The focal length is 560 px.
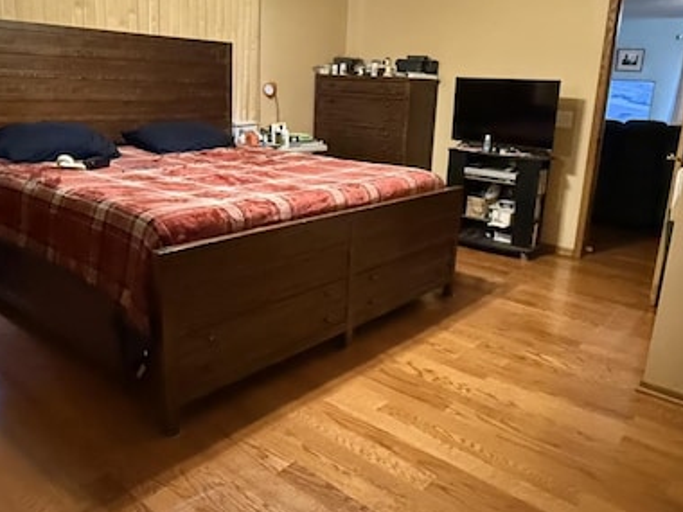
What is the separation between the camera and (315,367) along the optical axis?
258 cm

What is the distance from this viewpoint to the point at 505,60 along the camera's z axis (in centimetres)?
453

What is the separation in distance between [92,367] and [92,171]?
1015 millimetres

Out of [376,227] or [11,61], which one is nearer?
[376,227]

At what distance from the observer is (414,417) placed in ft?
7.25

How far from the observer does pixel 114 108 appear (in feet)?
12.3

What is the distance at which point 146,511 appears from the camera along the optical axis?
170cm

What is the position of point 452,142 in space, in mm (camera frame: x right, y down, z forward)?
(991, -1019, 4929)

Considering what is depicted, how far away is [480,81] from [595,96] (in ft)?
2.88

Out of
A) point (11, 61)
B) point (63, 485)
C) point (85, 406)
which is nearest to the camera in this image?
point (63, 485)

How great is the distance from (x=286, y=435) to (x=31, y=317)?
1601 mm

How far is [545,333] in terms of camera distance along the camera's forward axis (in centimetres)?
302

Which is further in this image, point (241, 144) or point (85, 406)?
point (241, 144)

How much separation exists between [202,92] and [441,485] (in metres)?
3.40

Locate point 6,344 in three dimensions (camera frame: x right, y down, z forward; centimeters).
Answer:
(-158, 41, 268)

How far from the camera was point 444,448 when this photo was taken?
203 centimetres

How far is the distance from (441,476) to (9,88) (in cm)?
317

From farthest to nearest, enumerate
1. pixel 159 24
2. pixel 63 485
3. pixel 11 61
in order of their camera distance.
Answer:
pixel 159 24
pixel 11 61
pixel 63 485

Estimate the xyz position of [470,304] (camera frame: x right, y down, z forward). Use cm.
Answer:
(79, 29, 339)

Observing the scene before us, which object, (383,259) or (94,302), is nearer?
(94,302)

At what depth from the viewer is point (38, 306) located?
2.67 meters

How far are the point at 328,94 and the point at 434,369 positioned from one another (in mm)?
3209

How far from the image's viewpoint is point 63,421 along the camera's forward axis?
211 cm
